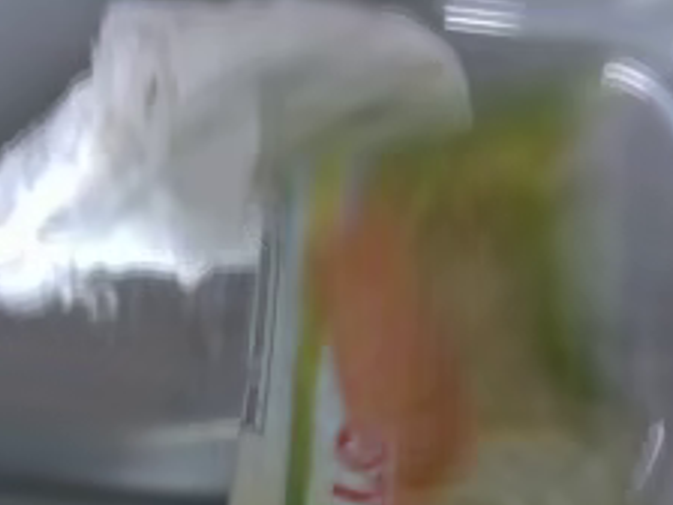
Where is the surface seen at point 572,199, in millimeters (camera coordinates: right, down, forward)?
(51, -11, 218)

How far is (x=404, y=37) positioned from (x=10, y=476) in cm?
12.7

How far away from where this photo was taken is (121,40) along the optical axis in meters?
0.180

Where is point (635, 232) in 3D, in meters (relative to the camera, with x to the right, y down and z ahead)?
(0.066, -0.004, 0.220)

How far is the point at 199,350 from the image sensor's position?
0.705 feet

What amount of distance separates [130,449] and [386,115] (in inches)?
3.63

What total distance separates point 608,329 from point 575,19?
68mm

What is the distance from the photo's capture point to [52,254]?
0.176 meters

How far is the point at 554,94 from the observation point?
0.217 meters

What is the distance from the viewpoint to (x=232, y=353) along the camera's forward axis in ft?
0.706

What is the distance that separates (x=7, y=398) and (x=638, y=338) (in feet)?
0.464

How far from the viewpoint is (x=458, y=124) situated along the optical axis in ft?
0.650

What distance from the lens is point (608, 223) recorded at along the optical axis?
0.219 meters

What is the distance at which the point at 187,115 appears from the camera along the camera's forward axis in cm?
18.1

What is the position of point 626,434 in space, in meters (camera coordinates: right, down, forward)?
(0.065, 0.041, 0.220)

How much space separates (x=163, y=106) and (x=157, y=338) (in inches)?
2.27

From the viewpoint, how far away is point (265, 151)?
0.187 m
